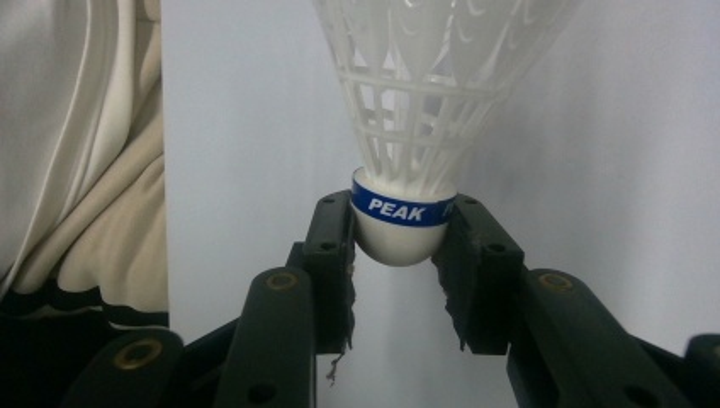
<question>What depth would a depth sensor at the camera report for the white plastic shuttlecock at <408, 119>? Round it. Answer in a sentence.</question>
<answer>Its depth is about 6 centimeters.</answer>
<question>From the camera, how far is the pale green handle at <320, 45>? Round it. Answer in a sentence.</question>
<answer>The camera can't see the pale green handle from here.</answer>
